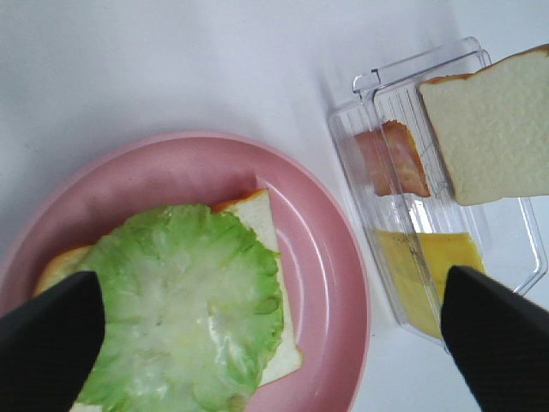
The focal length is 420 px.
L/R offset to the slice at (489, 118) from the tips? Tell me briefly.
Maybe 16.2 cm right.
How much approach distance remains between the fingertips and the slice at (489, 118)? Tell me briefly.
It's 20.8 cm.
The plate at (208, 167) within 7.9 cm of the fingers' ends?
no
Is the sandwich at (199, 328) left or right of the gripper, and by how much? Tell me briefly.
About 3.6 cm left.
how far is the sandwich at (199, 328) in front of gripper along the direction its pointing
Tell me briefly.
7.5 cm from the fingertips.
